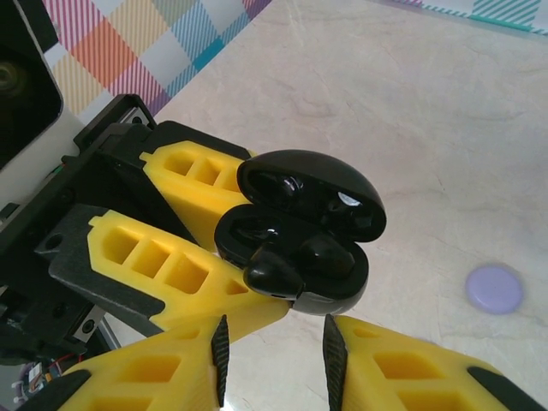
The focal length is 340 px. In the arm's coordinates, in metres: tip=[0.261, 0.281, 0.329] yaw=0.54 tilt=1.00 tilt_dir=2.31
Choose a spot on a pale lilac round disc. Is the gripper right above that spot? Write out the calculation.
Pale lilac round disc: pixel (494, 288)
Spot straight below the gripper: (362, 377)
Gap right in the picture ≈ 0.144 m
Gap up in the picture ≈ 0.077 m
Picture right, in the arm's axes = (cos(yaw), sin(yaw)) = (cos(0.54), sin(0.54)) = (0.858, 0.514)
Picture up, in the arm's axes = (-sin(yaw), cos(yaw)) = (-0.514, 0.858)
Move = gap right × picture right + gap up × picture up = 0.144 × (0.858, 0.514) + 0.077 × (-0.514, 0.858) = (0.084, 0.140) m
Goal = tip + move = (0.261, 0.281) + (0.084, 0.140) = (0.345, 0.421) m
Length of the move = √(0.084² + 0.140²) = 0.163 m
Lined up (within 0.02 m)? 0.163 ≥ 0.02, so no
